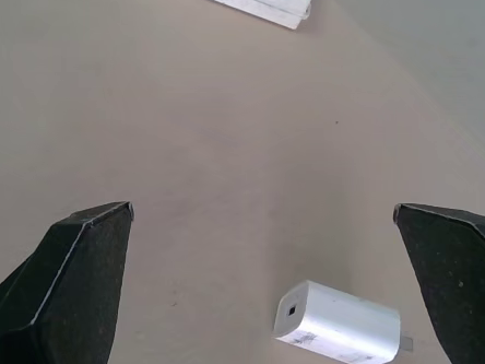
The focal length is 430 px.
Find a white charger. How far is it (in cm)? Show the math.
Location: (329, 321)
Opposite edges: (278, 305), (399, 346)
Apparent size = √((399 - 278)² + (346 - 305)²) = 128 px
True size ≈ 6.0 cm
Distance = focal length · true size / apparent size = 430 · 6.0 / 128 = 20.2 cm
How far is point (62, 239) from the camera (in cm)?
7.2
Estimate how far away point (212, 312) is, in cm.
21.5
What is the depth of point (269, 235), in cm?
24.6
